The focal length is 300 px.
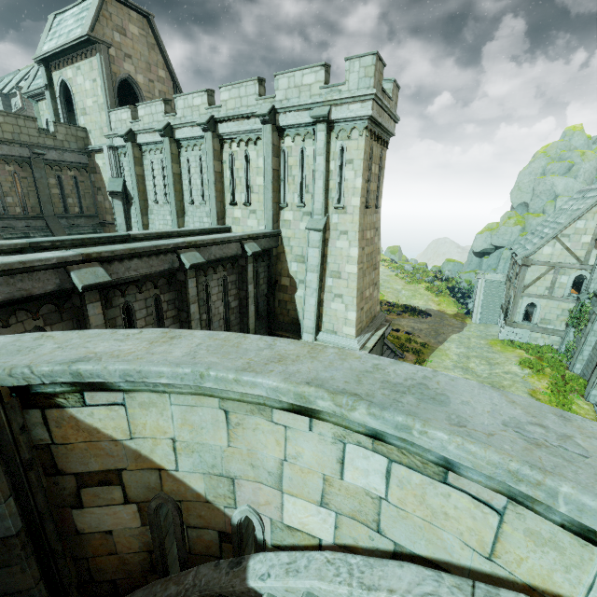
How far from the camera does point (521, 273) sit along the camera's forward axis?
25.4 metres

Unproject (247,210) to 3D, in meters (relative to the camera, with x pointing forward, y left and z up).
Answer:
(15.73, 2.68, 4.65)

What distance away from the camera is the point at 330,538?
2820mm

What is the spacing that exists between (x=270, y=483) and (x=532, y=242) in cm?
3276

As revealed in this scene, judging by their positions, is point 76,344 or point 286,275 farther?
point 286,275

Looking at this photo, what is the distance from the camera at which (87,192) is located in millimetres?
21234

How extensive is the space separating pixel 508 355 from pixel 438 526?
2767 centimetres

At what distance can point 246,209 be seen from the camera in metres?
15.8

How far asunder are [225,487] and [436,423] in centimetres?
230

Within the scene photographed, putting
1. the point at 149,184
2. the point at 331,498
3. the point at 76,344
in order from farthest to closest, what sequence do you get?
the point at 149,184
the point at 76,344
the point at 331,498

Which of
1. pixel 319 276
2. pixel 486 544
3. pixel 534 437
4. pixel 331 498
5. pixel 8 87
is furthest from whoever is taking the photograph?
pixel 8 87

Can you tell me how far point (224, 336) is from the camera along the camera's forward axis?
319cm

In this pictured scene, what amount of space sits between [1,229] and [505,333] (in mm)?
37886

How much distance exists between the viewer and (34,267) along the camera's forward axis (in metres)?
6.66

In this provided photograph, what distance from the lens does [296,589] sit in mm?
2518

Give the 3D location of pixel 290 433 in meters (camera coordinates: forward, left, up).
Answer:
(2.64, 0.07, -1.19)

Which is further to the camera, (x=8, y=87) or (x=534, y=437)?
(x=8, y=87)

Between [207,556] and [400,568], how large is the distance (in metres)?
2.41

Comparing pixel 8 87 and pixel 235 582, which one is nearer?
pixel 235 582

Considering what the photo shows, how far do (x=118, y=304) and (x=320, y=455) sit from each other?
328 inches

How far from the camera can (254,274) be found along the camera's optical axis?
13.4 meters

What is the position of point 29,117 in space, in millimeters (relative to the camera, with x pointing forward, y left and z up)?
(17719, 15975, 10770)

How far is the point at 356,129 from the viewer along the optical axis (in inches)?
475
